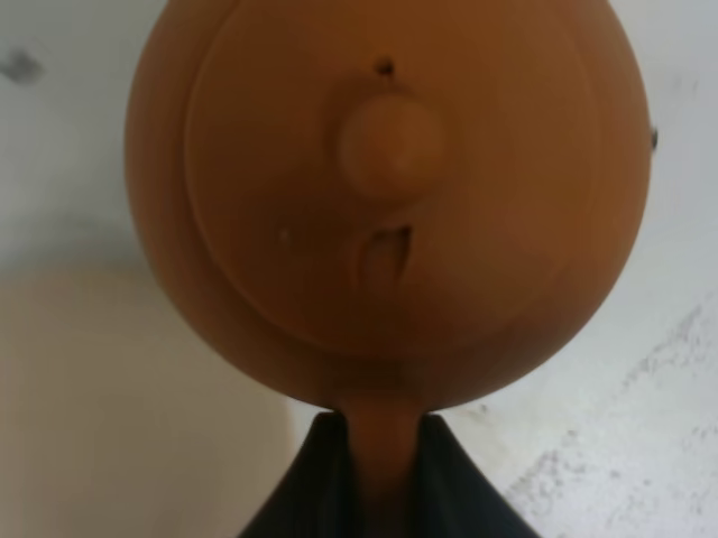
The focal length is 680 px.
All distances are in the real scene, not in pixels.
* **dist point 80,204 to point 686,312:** 0.164 meters
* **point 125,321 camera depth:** 0.186 meters
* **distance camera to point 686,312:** 0.185 meters
